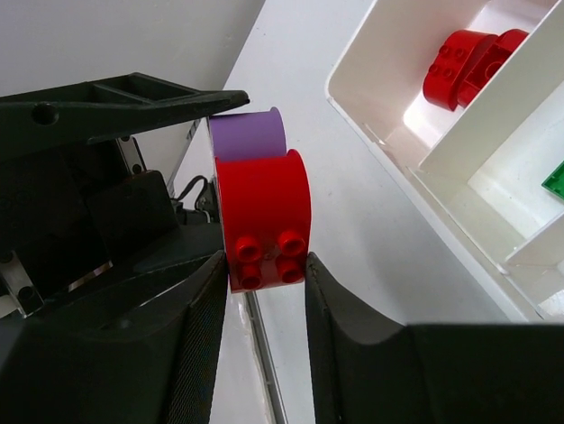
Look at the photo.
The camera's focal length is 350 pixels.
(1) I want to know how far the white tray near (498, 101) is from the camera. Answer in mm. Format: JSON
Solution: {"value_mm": 228}
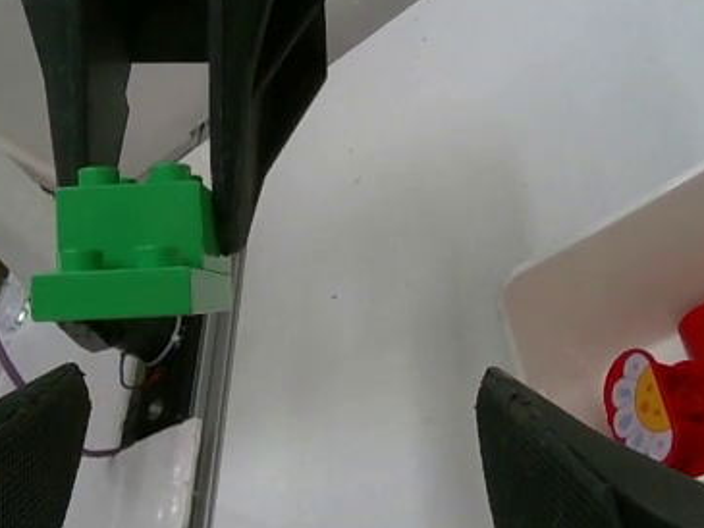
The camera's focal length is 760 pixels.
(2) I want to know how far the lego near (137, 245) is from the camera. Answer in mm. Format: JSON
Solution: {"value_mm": 158}
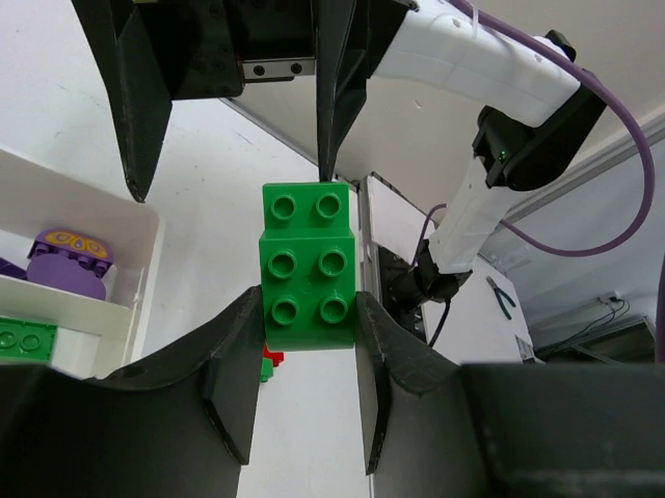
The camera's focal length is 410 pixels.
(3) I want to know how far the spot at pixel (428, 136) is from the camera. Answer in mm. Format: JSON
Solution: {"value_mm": 828}
